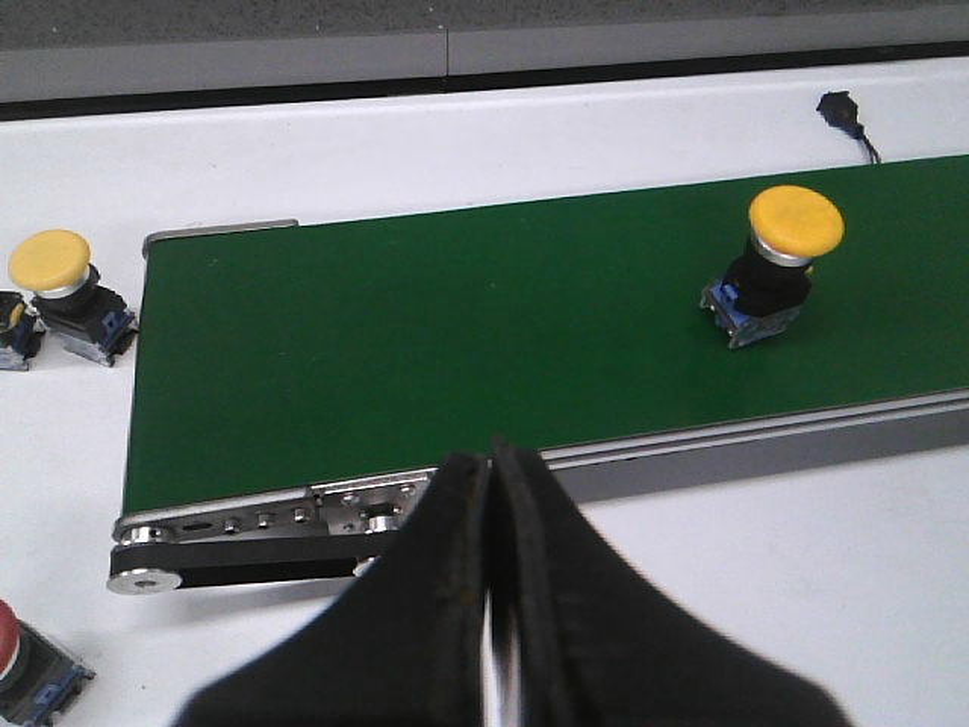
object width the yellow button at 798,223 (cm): 4
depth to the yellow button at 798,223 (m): 0.31
